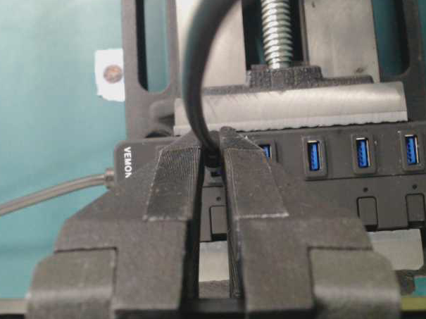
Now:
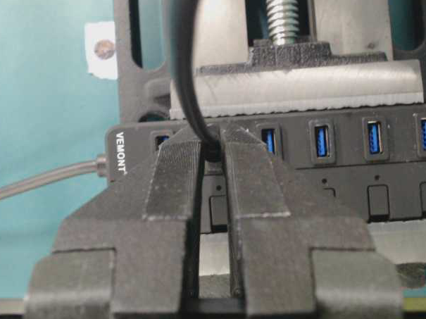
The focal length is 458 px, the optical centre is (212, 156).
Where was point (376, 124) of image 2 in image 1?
[364, 141]
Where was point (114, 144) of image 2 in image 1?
[122, 157]
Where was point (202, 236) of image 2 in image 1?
[202, 244]
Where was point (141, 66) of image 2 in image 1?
[146, 89]
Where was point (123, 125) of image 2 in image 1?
[130, 141]
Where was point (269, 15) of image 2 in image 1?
[265, 42]
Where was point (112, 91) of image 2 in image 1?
[119, 112]
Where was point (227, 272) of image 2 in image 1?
[227, 277]
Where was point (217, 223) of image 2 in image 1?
[216, 232]
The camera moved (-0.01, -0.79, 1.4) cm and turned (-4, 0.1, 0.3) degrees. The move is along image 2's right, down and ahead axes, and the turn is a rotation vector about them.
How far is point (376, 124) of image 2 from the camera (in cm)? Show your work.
Match in image 1: (364, 141)
Lens distortion: small
With the camera's turn undone = (364, 141) rotated by (4, -0.1, -0.3) degrees = (364, 108)
Disparity in y = 108 - 124 = -16 px
Pixels from centre = 108 - 156 = -48 px
Depth = (focal length * move down - pixels from centre * move ahead) / disparity = (458 * (-0.79) - (-48) * 1.4) / (-16) = (-361.82 - (-67.2)) / (-16) = -294.62 / (-16) = 18.4 cm
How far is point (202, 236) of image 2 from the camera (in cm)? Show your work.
Match in image 1: (202, 244)
Lens distortion: small
With the camera's turn undone = (202, 244) rotated by (4, -0.1, -0.3) degrees = (202, 211)
Disparity in y = 211 - 236 = -25 px
Pixels from centre = 211 - 156 = 55 px
Depth = (focal length * move down - pixels from centre * move ahead) / disparity = (458 * (-0.79) - 55 * 1.4) / (-25) = (-361.82 - 77) / (-25) = -438.82 / (-25) = 17.6 cm
